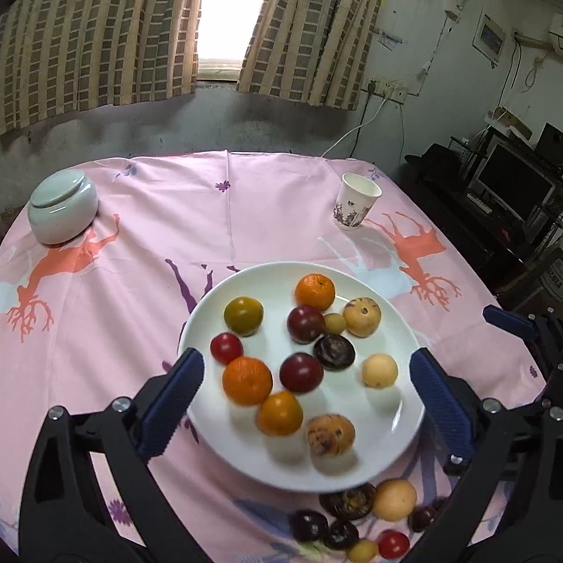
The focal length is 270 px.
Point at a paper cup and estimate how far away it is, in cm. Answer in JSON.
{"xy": [360, 192], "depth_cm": 40.3}
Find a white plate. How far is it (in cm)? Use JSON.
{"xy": [386, 417], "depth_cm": 24.2}
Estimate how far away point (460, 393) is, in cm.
7.5
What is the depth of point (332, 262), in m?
0.40
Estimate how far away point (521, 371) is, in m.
0.32
